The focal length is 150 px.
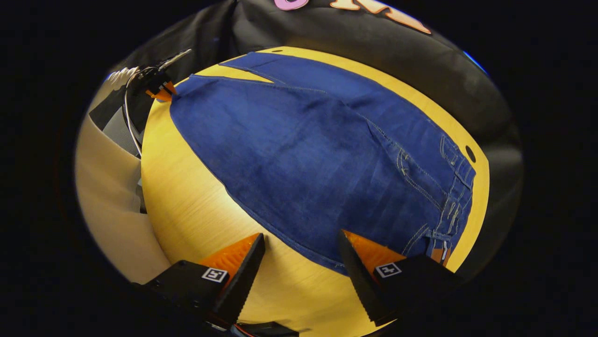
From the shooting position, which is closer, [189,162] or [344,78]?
[189,162]

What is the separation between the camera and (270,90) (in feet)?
0.770

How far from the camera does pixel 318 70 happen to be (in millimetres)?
275

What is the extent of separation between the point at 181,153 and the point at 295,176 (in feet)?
0.646

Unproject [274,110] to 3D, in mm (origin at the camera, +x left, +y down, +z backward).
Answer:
(39, -109, -212)

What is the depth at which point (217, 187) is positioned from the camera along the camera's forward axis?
16.5 centimetres

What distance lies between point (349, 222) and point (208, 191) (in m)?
0.173

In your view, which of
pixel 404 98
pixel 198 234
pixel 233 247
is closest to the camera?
pixel 233 247

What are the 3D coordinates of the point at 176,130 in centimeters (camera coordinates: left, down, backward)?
(24.9, -9.6, -21.4)

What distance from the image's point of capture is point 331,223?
145 mm

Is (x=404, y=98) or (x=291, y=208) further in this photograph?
(x=404, y=98)

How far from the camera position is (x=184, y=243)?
133mm

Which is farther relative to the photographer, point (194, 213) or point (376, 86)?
point (376, 86)

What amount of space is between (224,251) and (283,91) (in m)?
0.275

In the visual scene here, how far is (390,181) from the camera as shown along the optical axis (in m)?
0.159

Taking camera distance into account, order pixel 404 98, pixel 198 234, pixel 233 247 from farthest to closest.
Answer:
pixel 404 98
pixel 198 234
pixel 233 247

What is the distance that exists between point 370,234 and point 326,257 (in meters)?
0.055

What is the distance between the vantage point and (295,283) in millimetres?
119

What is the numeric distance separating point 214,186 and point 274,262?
124mm

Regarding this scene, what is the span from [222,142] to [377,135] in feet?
0.728

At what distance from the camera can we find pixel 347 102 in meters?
0.219

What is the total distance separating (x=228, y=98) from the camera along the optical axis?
0.767ft

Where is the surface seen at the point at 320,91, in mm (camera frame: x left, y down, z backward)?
(-38, -164, -228)
